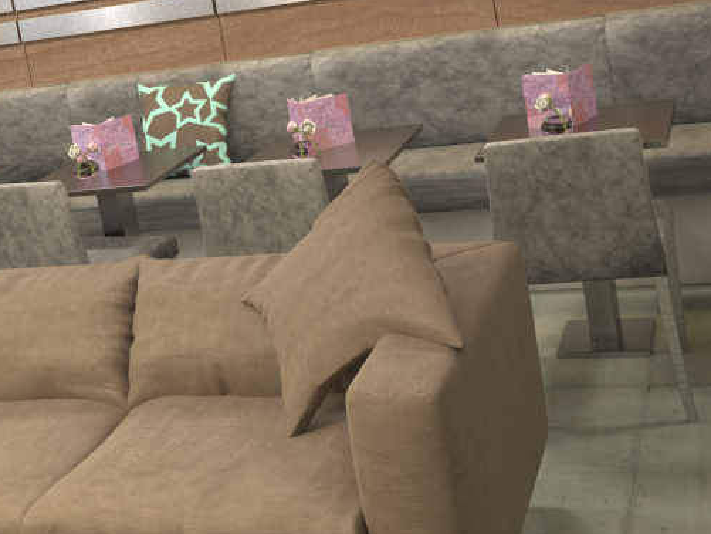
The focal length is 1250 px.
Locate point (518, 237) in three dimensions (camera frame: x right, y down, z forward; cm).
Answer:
(41, -8, 324)

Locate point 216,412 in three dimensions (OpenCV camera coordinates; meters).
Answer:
(-0.30, 0.31, 2.73)

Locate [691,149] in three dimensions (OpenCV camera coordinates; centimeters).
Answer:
(103, -37, 400)

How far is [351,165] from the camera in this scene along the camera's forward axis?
3654 millimetres

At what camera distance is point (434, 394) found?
2.16 metres

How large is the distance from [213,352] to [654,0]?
7.82 feet

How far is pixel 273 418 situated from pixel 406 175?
1740mm

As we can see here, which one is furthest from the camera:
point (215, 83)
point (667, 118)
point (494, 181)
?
point (215, 83)

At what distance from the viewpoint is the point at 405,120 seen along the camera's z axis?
4590 millimetres

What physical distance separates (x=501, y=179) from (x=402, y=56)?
56.9 inches

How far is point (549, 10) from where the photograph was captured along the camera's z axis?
4.50 meters

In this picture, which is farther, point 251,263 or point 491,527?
point 251,263

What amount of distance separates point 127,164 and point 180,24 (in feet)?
3.07

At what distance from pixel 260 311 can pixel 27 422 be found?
2.02ft

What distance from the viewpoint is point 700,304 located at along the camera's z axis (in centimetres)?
405

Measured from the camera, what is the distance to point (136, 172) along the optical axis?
404 cm

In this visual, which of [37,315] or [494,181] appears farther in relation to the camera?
[494,181]

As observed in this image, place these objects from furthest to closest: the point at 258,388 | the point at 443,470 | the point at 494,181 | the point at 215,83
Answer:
the point at 215,83
the point at 494,181
the point at 258,388
the point at 443,470

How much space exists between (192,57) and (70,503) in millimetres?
2785

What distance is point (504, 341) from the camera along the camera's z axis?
2.59 m

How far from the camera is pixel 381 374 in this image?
2234 mm

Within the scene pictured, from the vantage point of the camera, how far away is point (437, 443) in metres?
2.18

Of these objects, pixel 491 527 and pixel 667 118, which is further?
pixel 667 118
